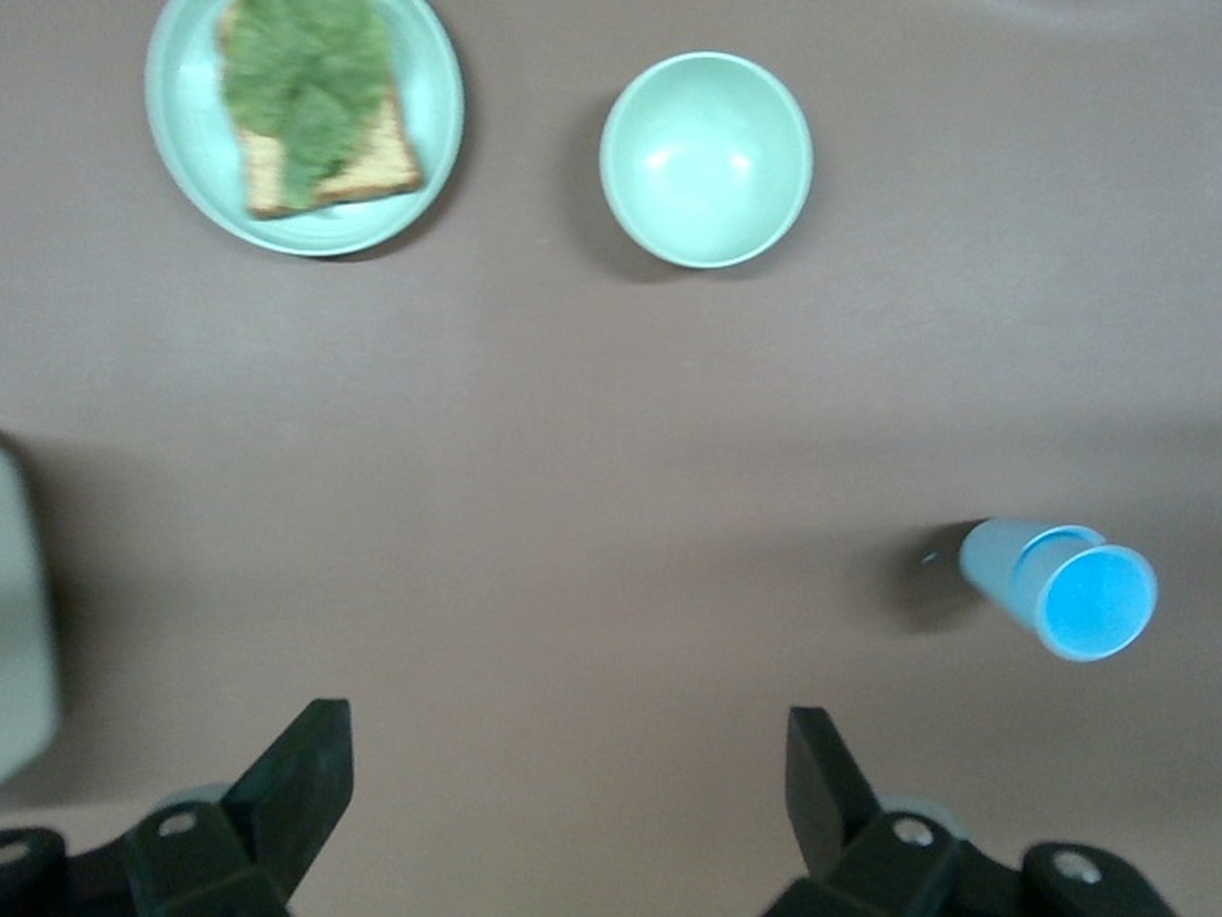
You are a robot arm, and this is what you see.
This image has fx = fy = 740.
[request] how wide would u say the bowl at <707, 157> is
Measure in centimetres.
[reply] Around 14.0 cm, I'd say.
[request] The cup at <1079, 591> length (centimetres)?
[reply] Around 11.7 cm long.
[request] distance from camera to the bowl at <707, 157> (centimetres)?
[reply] About 52.0 cm from the camera.
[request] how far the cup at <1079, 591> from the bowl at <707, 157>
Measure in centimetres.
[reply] I'd say 39.6 cm.
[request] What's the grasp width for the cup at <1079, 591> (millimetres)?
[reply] About 79 mm across.
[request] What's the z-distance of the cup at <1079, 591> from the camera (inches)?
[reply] Roughly 19.8 in.
